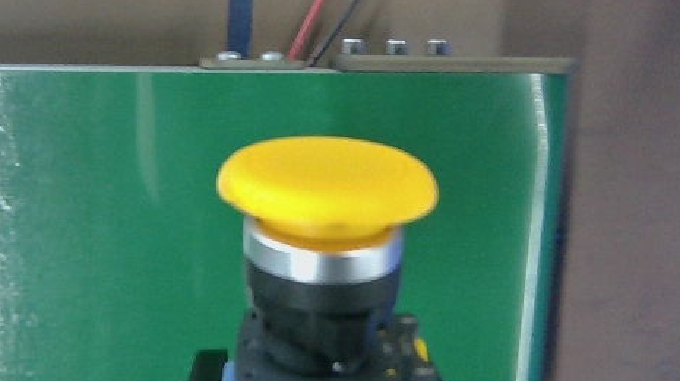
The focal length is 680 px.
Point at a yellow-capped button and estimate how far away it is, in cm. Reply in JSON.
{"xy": [320, 190], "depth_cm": 13.3}
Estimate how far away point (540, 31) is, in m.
0.303
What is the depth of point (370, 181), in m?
0.138
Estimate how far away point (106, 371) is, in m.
0.233
